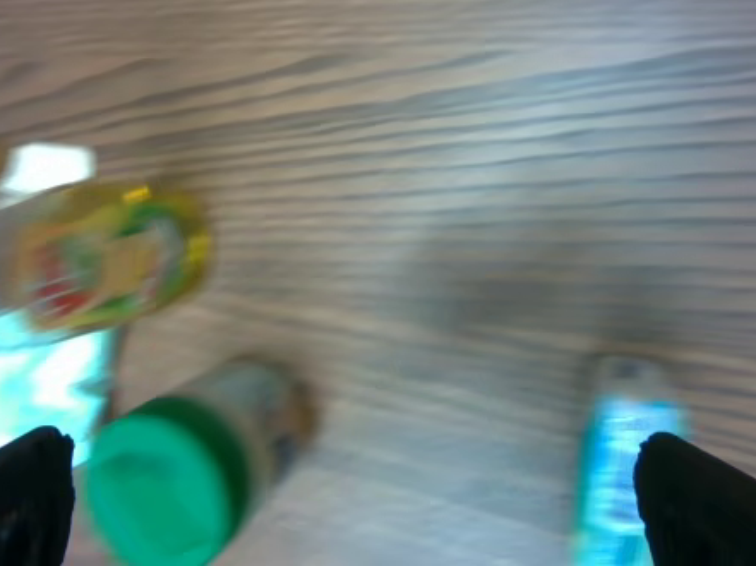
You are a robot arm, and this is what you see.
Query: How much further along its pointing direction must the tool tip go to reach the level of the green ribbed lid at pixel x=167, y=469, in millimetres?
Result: 82 millimetres.
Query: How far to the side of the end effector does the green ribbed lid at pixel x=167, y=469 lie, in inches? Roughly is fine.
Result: 3 inches to the left.
